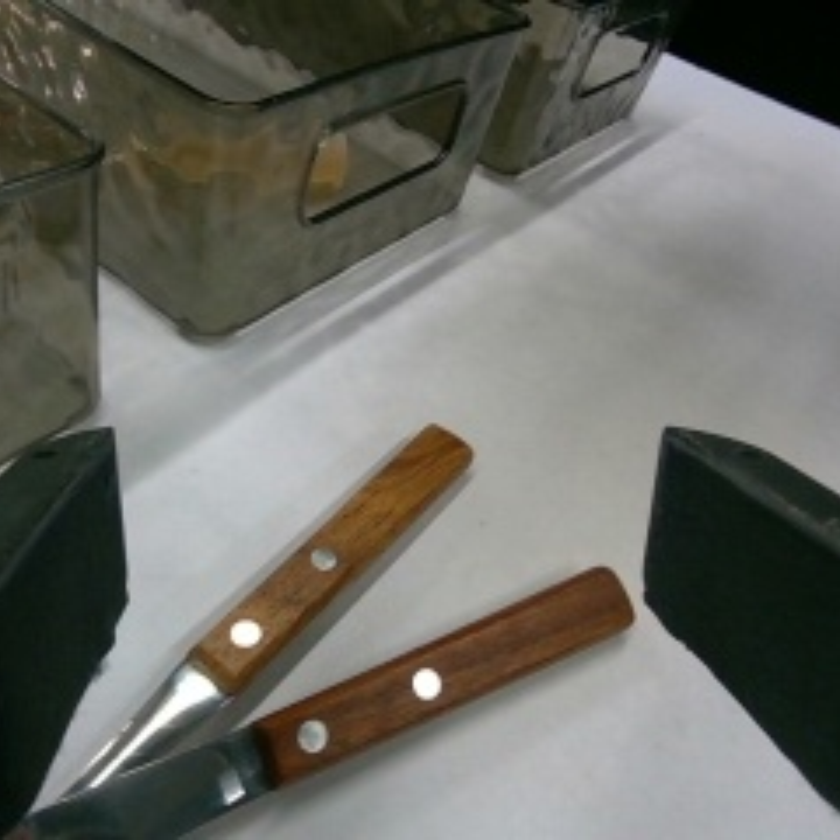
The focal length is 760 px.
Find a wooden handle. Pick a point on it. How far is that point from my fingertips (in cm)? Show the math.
Where the fingertips would meet: at (389, 471), depth ≈ 11.4 cm
Wooden handle: at (575, 614), depth ≈ 17.9 cm
Forward = object depth - fingertip depth = 17.9 - 11.4 = 6.5 cm
Right of the fingertips ≈ 4.9 cm
Down from the fingertips ≈ 3.8 cm
Straight-line distance = √(forward² + right² + down²) = √(6.5² + 4.9² + 3.8²) = 9.0 cm
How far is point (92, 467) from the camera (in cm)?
8.6
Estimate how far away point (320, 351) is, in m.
0.242
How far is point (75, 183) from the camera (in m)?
0.152
